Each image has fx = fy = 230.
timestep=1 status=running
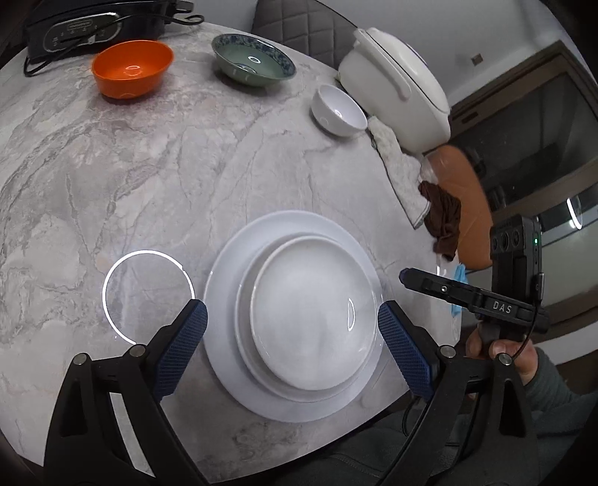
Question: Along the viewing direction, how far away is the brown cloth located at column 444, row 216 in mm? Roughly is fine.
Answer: 478 mm.

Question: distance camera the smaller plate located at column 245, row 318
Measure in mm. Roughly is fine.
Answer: 178 mm.

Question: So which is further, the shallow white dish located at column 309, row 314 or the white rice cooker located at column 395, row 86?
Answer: The white rice cooker.

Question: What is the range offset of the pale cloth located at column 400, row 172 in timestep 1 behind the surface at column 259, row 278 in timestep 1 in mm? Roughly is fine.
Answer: 248 mm.

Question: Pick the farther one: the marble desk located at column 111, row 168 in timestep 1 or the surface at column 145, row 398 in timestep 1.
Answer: The marble desk located at column 111, row 168 in timestep 1.

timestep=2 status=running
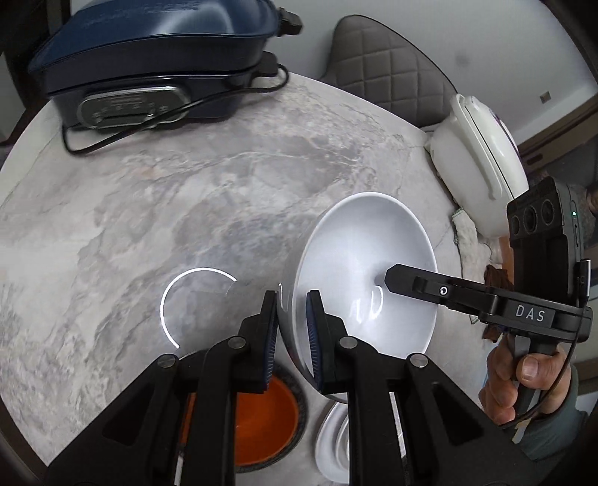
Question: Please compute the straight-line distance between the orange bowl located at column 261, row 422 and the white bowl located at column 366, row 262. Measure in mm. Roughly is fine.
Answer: 202 mm.

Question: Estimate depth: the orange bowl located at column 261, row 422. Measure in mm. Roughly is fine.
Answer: 189 mm.

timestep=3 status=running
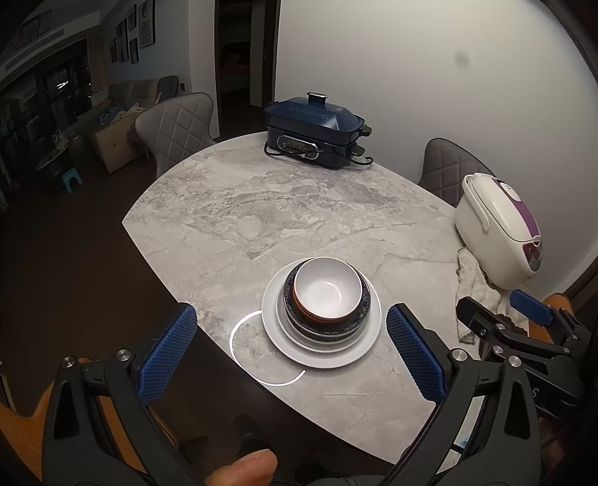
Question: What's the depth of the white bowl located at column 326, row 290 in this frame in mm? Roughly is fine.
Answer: 433 mm.

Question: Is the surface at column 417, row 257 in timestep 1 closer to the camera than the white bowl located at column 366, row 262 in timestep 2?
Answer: No.

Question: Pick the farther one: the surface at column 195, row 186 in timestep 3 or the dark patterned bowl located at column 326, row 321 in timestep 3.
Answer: The surface at column 195, row 186 in timestep 3.

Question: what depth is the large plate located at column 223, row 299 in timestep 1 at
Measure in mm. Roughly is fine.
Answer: 180 mm.

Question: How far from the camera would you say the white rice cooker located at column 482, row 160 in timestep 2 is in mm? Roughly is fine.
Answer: 306 mm.

